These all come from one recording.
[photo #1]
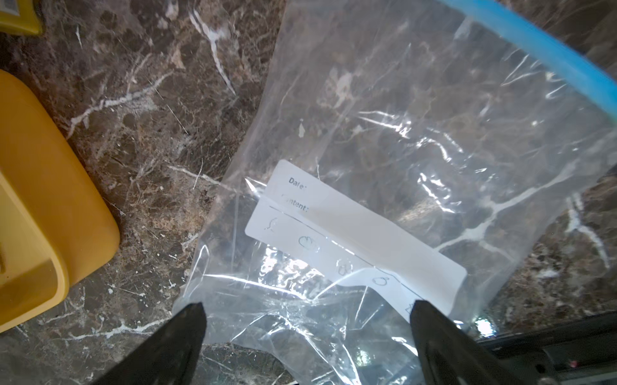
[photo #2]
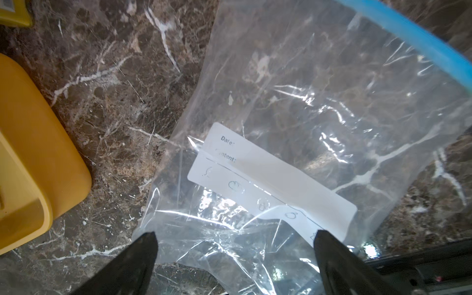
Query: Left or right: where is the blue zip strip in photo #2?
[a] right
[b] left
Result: [a]
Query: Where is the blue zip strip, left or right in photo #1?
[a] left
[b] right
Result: [b]
